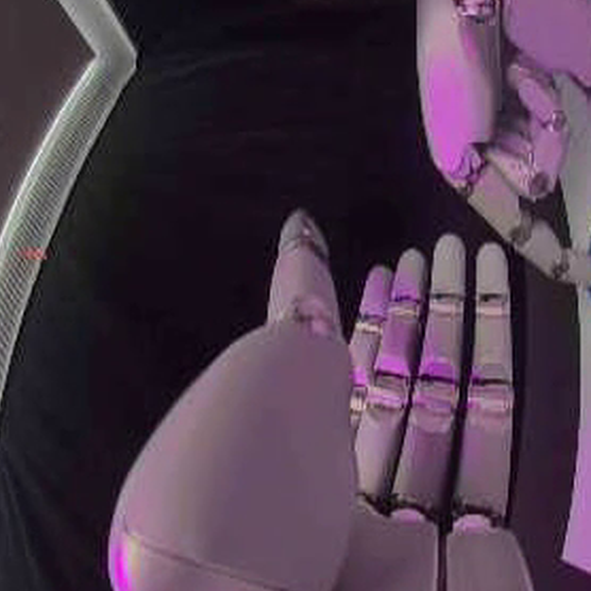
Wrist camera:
**Question:** Give the depth of pixel <309, 107> relative to the camera.
**Answer:** ~31.9 in

**Question:** From where this photo was taken, how far away is pixel <326, 111>?
**Answer:** ~31.0 in

**Question:** farther from camera: pixel <345, 64> or pixel <66, 490>?
**Answer:** Pixel <345, 64>

**Question:** Is distance camera to pixel <86, 277> smaller than 10 in? Reply YES or NO.
**Answer:** NO

**Question:** Check whether the distance from the camera to pixel <239, 273> is below 70 in. Reply YES or NO.
**Answer:** YES

